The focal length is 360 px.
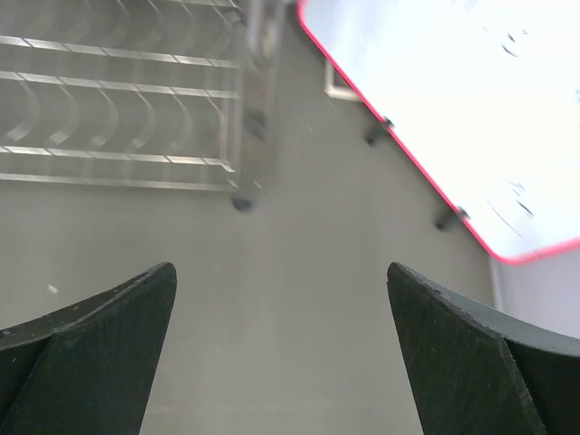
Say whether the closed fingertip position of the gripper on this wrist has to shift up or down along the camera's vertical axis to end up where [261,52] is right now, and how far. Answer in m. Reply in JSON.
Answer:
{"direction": "up", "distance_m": 0.128}

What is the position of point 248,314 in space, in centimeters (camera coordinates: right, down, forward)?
(-4.5, 10.4, 39.2)

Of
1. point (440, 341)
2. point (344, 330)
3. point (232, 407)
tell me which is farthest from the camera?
point (344, 330)

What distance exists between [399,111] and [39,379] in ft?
1.429

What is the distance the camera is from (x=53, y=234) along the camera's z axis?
1.239 feet

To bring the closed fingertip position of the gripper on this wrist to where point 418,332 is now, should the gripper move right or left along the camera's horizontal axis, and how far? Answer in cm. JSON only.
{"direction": "right", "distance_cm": 4.6}

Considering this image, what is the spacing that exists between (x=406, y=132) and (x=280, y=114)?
159 millimetres

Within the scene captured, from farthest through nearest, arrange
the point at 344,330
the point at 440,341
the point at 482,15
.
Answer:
the point at 344,330 > the point at 482,15 > the point at 440,341

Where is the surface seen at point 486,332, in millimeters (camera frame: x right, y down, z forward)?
(44, 25, 79)

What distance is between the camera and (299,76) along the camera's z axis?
47.2 cm

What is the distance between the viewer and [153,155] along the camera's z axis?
0.366m

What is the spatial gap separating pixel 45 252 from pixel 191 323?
0.172 m

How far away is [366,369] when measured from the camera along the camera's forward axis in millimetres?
400

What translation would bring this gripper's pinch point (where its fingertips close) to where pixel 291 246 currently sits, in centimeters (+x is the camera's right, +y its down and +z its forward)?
(0.5, 1.0, 27.0)

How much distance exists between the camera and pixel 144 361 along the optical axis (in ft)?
0.378

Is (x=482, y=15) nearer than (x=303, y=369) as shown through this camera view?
Yes

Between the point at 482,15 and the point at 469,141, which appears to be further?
the point at 469,141

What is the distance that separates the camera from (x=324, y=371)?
0.392 m

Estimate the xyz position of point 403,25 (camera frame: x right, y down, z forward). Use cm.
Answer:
(12.1, -20.7, 37.4)

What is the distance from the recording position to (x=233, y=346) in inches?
15.05

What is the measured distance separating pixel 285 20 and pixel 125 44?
21.5cm

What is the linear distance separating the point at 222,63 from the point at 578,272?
47.1cm

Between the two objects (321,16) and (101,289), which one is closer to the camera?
(101,289)

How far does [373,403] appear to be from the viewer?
1.287ft

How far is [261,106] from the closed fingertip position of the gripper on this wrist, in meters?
0.157

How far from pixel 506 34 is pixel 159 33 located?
36.9 centimetres

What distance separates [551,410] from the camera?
60 mm
